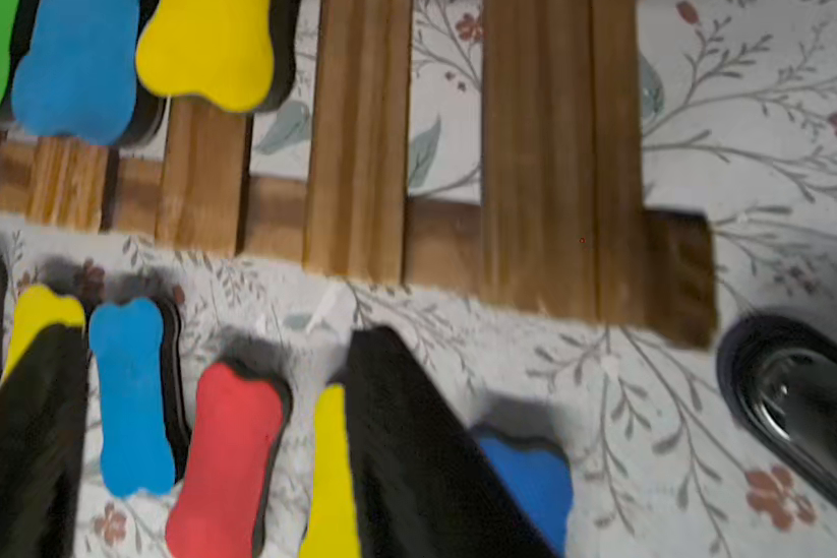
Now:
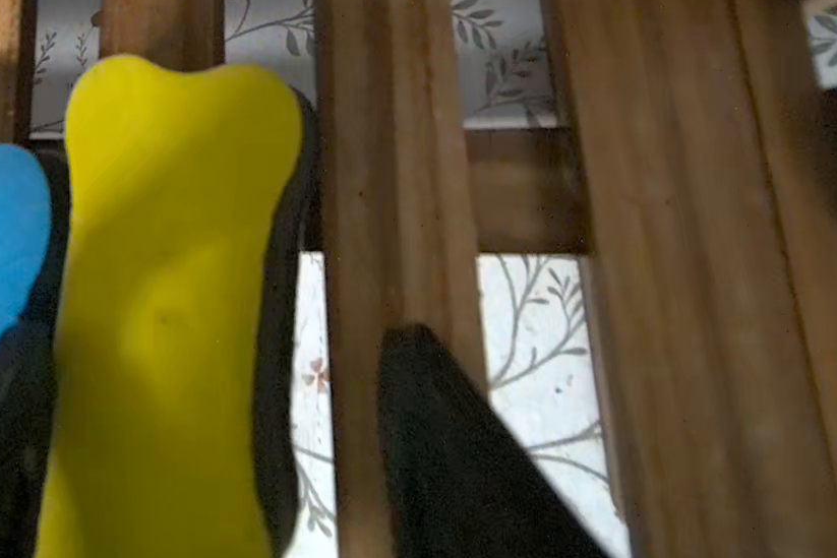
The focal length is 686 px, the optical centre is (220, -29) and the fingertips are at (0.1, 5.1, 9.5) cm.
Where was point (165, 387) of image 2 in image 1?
out of view
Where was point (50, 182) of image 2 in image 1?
out of view
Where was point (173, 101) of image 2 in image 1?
out of view
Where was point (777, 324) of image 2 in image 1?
out of view
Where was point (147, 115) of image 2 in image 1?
out of view
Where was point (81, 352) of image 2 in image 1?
out of view
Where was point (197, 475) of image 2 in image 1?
[236, 27]
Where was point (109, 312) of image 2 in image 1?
out of view
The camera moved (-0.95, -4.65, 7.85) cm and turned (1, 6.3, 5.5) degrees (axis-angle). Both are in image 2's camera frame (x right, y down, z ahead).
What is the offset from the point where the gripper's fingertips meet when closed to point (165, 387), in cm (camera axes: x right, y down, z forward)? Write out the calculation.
Match in image 1: out of view, so can't triangulate
Depth ≈ 9.4 cm
Right of the camera ≈ -0.8 cm
Down from the camera ≈ 5.3 cm
Offset = (right, down, depth) − fingertips = (-0.8, 5.3, 9.4) − (0.1, 5.1, 9.5) = (-0.9, 0.2, -0.1) cm
Between the fingers? yes
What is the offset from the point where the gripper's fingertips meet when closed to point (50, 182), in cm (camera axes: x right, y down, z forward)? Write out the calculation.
Match in image 1: out of view, so can't triangulate
Depth ≈ 10.9 cm
Right of the camera ≈ -2.7 cm
Down from the camera ≈ 3.1 cm
Offset = (right, down, depth) − fingertips = (-2.7, 3.1, 10.9) − (0.1, 5.1, 9.5) = (-2.8, -2.0, 1.4) cm
Between the fingers? no
